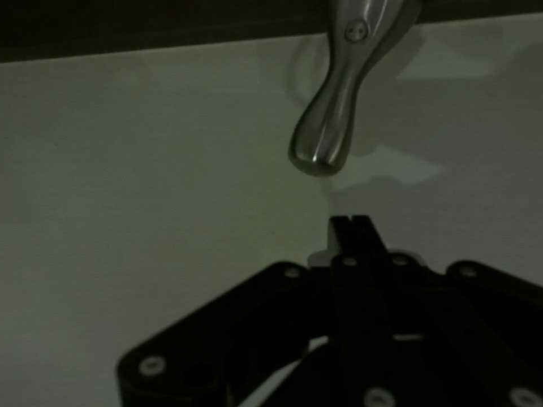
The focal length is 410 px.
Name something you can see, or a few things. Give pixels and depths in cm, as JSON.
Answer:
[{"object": "handle", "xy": [329, 121], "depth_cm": 18.0}]

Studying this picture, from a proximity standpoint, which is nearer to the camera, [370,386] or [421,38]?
[370,386]

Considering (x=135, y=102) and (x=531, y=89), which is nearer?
(x=531, y=89)

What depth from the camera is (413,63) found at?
1.003 feet

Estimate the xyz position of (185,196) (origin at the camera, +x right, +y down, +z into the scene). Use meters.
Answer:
(-0.068, -0.005, 0.329)

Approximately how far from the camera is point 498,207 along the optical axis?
27.7 cm

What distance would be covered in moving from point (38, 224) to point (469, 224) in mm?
339

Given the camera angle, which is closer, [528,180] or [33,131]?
[528,180]

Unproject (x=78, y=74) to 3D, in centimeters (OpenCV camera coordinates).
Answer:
(-17.1, -11.5, 37.3)

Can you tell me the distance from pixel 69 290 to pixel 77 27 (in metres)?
0.224

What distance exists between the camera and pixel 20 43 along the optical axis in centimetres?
37.5

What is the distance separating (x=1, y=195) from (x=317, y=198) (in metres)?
0.278

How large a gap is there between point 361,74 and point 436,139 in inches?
5.04

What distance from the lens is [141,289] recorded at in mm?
321

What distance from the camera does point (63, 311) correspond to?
333 mm

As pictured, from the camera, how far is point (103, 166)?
352mm

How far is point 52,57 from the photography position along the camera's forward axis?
38.1 cm

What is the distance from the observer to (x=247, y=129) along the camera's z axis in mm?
329
